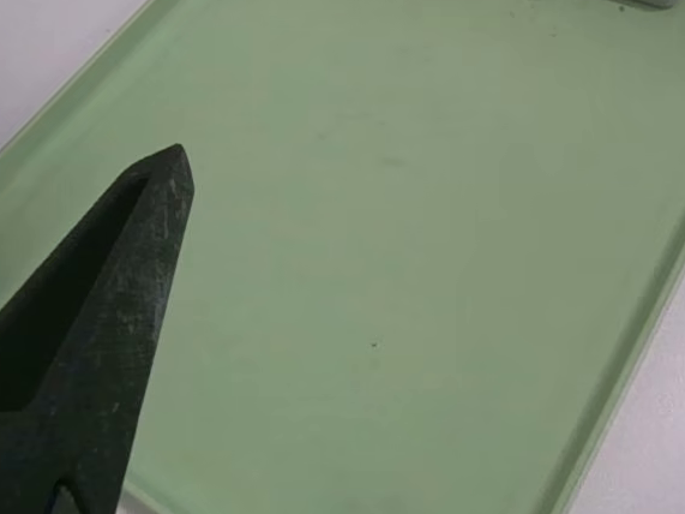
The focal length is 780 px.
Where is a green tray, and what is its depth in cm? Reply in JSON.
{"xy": [457, 126], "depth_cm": 33.7}
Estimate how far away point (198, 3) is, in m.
0.379
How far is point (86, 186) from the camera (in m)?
0.332
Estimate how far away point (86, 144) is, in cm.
34.3
